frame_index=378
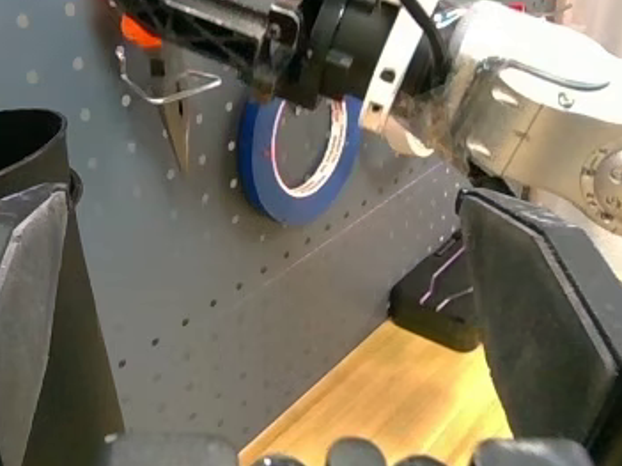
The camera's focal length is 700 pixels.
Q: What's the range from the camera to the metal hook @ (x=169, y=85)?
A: In camera coordinates, the metal hook @ (x=169, y=85) has a depth of 33.0 centimetres.
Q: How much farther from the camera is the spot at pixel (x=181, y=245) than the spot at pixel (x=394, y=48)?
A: Compared with the spot at pixel (x=394, y=48), the spot at pixel (x=181, y=245) is farther from the lens by 13.7 centimetres.
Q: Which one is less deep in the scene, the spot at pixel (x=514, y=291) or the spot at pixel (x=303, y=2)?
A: Between the spot at pixel (x=514, y=291) and the spot at pixel (x=303, y=2), the one that comes first in depth is the spot at pixel (x=514, y=291).
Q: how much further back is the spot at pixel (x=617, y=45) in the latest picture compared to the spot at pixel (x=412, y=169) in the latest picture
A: The distance from the camera to the spot at pixel (x=617, y=45) in the latest picture minus the distance to the spot at pixel (x=412, y=169) in the latest picture comes out to 31.5 centimetres.
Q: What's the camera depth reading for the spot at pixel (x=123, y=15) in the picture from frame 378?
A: The spot at pixel (x=123, y=15) in the picture from frame 378 has a depth from the camera of 28.6 centimetres.
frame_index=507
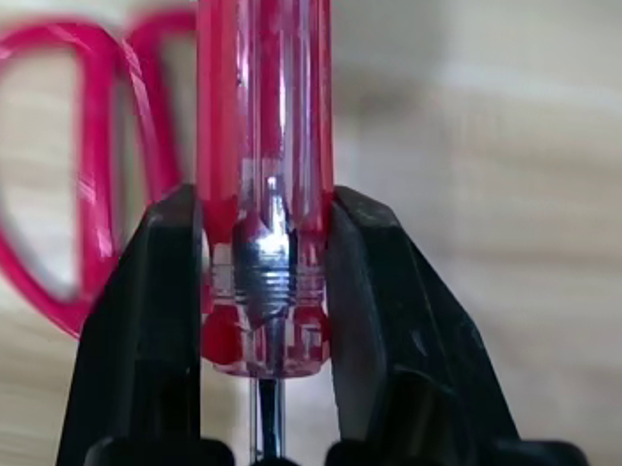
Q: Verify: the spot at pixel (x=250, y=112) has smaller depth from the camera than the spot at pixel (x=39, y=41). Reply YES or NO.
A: YES
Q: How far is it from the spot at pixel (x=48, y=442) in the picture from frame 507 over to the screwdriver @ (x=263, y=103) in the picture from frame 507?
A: Measured point to point, the spot at pixel (x=48, y=442) in the picture from frame 507 and the screwdriver @ (x=263, y=103) in the picture from frame 507 are 10.2 centimetres apart.
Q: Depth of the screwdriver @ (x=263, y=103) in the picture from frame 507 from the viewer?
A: The screwdriver @ (x=263, y=103) in the picture from frame 507 sits 11.8 centimetres from the camera.
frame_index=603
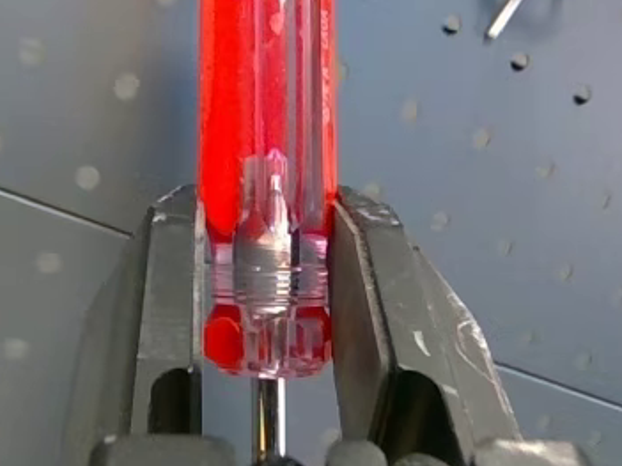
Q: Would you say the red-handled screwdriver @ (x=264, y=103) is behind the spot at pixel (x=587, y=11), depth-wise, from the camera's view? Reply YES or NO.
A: NO
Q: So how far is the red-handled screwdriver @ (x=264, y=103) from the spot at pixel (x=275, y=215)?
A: Straight-line distance, the red-handled screwdriver @ (x=264, y=103) to the spot at pixel (x=275, y=215): 1.9 centimetres.
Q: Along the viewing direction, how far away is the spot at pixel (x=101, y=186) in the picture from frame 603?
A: Seen from the camera, the spot at pixel (x=101, y=186) in the picture from frame 603 lies at a depth of 16.9 centimetres.
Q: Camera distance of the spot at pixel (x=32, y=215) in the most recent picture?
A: The spot at pixel (x=32, y=215) in the most recent picture sits 16.4 centimetres from the camera.
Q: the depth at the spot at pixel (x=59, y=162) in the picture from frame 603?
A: As far as I can tell, the spot at pixel (x=59, y=162) in the picture from frame 603 is 16.3 centimetres from the camera.
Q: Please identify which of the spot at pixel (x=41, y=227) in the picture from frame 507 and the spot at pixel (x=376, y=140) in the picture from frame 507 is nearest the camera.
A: Checking the spot at pixel (x=41, y=227) in the picture from frame 507 against the spot at pixel (x=376, y=140) in the picture from frame 507, the one with less depth is the spot at pixel (x=41, y=227) in the picture from frame 507.
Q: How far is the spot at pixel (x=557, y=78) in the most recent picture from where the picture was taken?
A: The depth of the spot at pixel (x=557, y=78) in the most recent picture is 21.2 centimetres.
